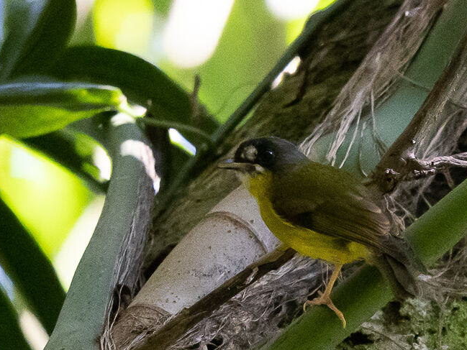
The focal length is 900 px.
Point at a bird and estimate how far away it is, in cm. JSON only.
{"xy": [323, 213], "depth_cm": 41.8}
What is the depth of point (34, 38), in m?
0.518
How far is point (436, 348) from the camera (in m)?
0.445
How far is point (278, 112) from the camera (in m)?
0.592
